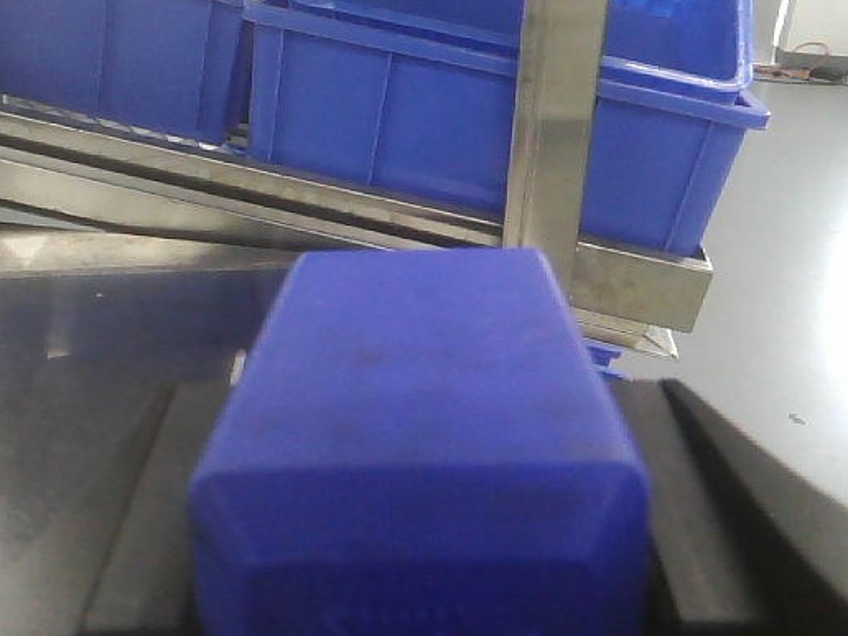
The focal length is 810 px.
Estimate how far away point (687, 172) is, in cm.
73.4
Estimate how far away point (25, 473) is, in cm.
45.3
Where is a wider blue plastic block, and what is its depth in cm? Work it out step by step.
Pixel: (420, 472)
Opposite edges: (209, 443), (633, 443)
Span in pixels = 633 - 209 = 424 px
Real span ≈ 4.0 cm
Depth = focal length × real span / span in pixels = 810 × 4.0 / 424 = 7.6 cm
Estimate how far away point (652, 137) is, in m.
0.72
